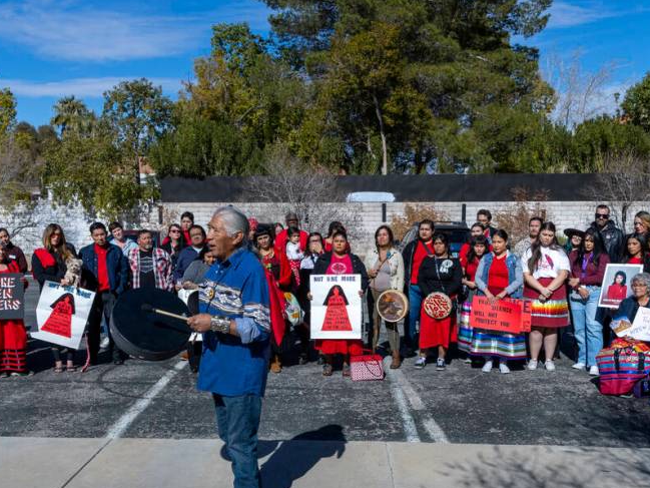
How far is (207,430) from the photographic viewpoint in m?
6.06

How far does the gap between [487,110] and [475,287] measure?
72.0 ft

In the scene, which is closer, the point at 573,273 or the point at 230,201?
the point at 573,273

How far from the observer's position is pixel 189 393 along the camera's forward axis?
7.23 m

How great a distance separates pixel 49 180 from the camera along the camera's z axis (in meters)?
27.5

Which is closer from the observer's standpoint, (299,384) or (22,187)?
(299,384)

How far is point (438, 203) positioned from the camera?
2537 cm

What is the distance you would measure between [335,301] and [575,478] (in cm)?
385

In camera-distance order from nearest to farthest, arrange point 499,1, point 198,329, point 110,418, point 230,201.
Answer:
point 198,329 → point 110,418 → point 230,201 → point 499,1

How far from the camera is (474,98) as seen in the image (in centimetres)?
2901

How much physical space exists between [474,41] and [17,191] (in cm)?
2080

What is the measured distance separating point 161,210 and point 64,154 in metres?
4.01

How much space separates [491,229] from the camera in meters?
9.39

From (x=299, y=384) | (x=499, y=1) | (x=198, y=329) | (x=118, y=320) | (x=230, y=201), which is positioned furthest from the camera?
(x=499, y=1)

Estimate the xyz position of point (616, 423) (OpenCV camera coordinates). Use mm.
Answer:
(2647, 1631, 6061)

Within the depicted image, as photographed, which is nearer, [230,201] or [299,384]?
[299,384]

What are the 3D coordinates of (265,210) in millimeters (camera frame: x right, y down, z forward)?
(-2108, -1198, 24941)

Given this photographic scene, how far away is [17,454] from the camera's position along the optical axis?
5526mm

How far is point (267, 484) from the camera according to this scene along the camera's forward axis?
192 inches

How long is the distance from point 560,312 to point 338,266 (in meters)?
2.72

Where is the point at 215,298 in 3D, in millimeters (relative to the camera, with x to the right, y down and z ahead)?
(-647, 322, 4163)

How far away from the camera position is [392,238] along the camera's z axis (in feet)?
28.8

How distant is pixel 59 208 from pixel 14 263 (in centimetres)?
1951
